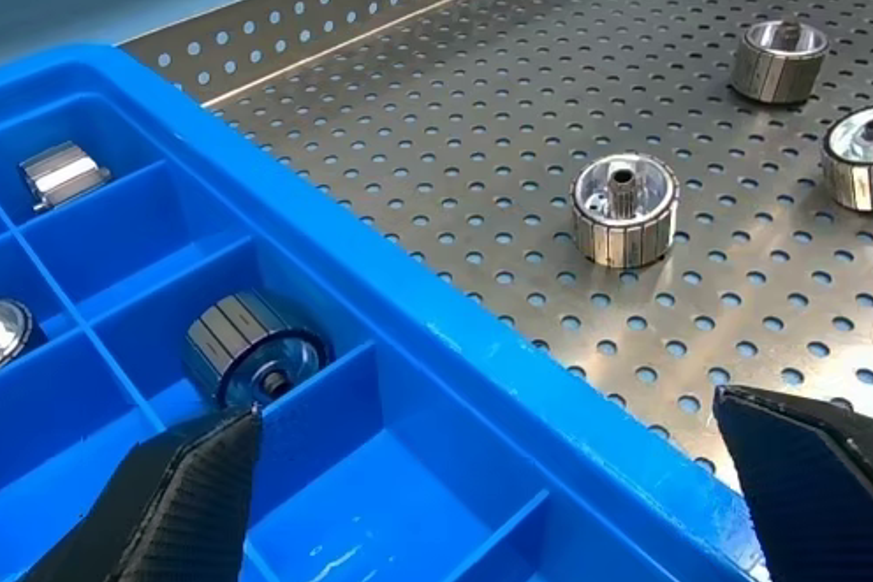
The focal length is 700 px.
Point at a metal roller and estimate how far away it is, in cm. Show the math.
Pixel: (625, 196)
Edges: (625, 153), (625, 266)
Size in pixels = 266 − 153 = 113 px
Real size ≈ 4.0 cm
Depth = focal length × real size / size in pixels = 700 × 4.0 / 113 = 24.8 cm
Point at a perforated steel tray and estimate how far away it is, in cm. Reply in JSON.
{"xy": [449, 125], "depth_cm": 31.7}
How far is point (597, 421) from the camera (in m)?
0.12
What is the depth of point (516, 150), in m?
0.30
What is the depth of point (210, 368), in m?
0.17
